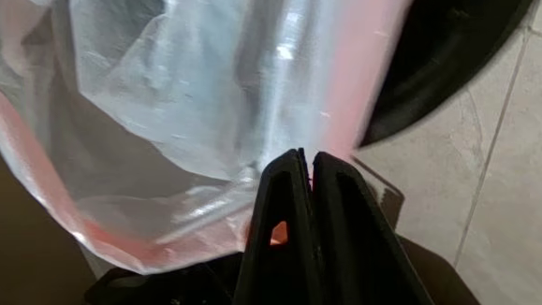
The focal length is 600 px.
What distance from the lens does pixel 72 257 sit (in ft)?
4.422

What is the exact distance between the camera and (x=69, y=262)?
1.342 metres

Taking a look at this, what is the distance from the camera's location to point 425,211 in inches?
24.20

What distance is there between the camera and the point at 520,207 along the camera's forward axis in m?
0.541

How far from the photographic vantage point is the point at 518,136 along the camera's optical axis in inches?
19.78

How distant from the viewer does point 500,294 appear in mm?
617

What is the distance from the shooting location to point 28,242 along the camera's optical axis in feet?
4.118

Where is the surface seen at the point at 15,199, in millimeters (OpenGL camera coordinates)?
(-516, -96, -1204)

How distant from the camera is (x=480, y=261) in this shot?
0.607m

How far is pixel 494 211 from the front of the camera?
56.0cm
